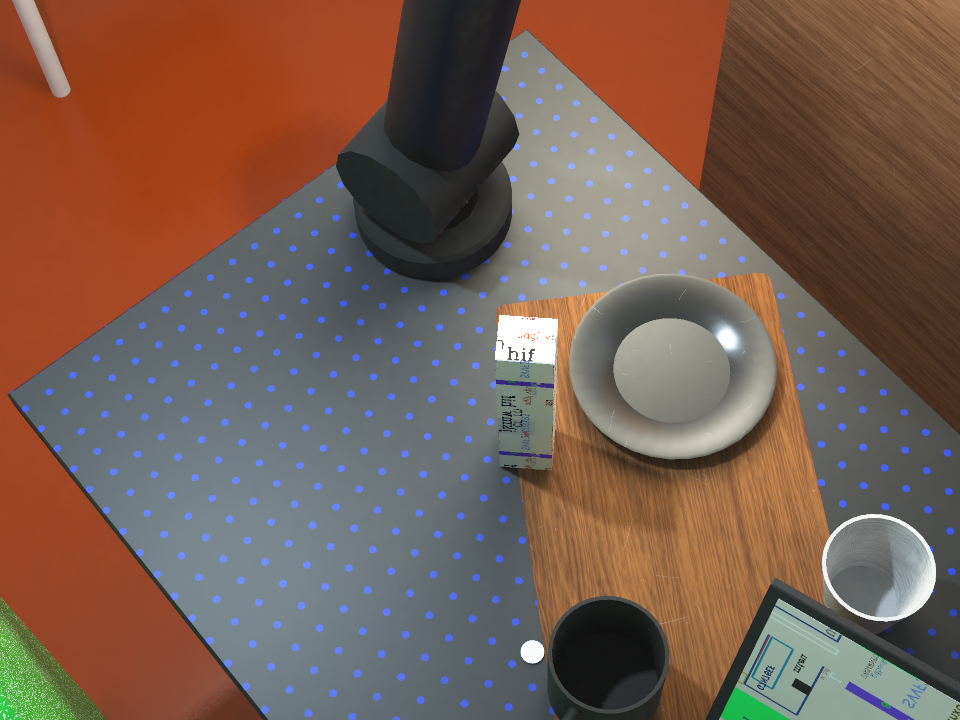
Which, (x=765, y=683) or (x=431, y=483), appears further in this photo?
(x=431, y=483)

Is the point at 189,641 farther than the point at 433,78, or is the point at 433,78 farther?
the point at 189,641

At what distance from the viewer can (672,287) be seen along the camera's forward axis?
148.9 centimetres

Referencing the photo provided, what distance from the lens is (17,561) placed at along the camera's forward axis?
2237 mm

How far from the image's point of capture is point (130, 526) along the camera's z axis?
141.9 cm

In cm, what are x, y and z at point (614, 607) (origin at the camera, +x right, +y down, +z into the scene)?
(10.3, 18.9, 130.2)

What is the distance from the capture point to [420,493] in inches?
56.08

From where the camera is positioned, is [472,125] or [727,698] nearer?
[727,698]

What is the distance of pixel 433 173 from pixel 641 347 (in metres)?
0.240

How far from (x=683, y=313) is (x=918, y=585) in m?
0.315

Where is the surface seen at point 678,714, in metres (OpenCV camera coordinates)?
(0.155, 0.278, 1.335)

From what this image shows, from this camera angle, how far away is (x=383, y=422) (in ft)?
4.771

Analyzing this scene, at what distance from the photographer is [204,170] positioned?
249.9cm

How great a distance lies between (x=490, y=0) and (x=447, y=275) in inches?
15.41

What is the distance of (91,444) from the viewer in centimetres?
145.3

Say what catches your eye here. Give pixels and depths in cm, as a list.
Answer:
- coin (532, 652): 135.9 cm
- box (526, 391): 129.4 cm

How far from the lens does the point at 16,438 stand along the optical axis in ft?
7.599

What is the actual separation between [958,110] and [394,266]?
61.1cm
